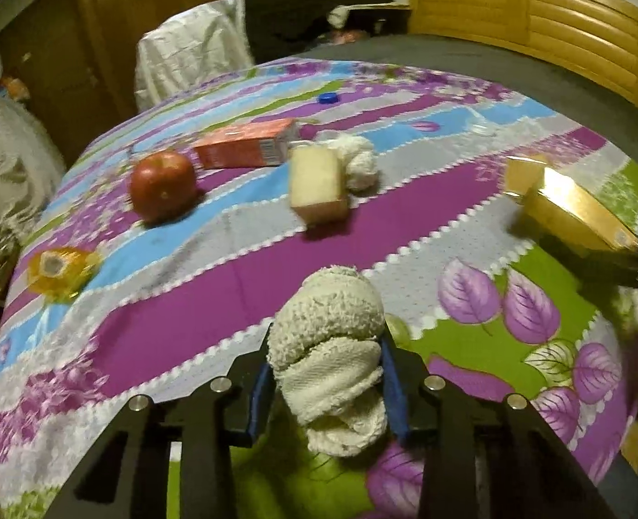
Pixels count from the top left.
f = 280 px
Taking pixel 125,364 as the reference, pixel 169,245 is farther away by 0.08 m.
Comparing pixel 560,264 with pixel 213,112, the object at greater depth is pixel 213,112.
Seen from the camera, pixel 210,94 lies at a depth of 0.69 m.
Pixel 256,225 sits 0.21 m from the camera.
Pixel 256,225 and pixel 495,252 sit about 0.17 m from each other.
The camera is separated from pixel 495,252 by 0.15 m.
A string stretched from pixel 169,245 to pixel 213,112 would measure 0.44 m.
